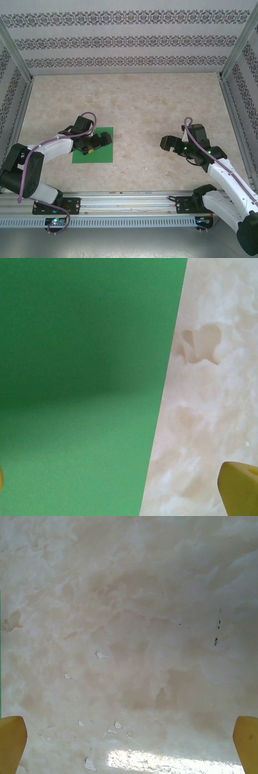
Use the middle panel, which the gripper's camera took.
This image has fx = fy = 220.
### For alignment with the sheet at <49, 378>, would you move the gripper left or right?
That's left.

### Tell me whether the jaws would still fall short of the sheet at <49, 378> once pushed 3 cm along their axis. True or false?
False

